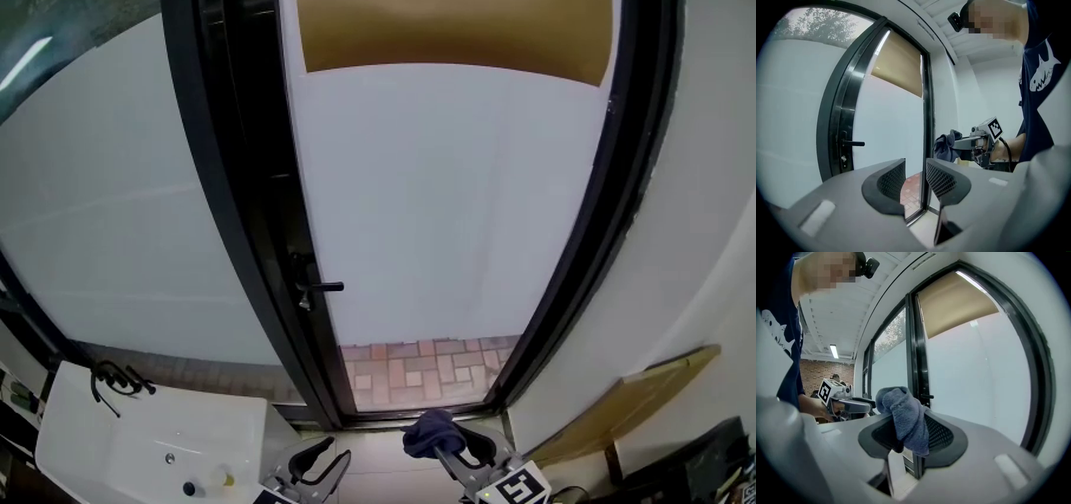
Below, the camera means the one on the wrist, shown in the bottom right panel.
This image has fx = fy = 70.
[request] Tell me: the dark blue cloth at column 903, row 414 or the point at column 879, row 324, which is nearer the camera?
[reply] the dark blue cloth at column 903, row 414
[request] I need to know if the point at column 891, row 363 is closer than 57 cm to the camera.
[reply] no
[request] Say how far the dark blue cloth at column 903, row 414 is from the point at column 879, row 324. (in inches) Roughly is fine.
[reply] ~78 in
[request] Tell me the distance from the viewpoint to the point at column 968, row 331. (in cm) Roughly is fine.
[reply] ~38 cm
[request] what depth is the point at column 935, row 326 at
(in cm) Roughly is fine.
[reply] ~54 cm
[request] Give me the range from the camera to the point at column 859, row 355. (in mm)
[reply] ~2464 mm
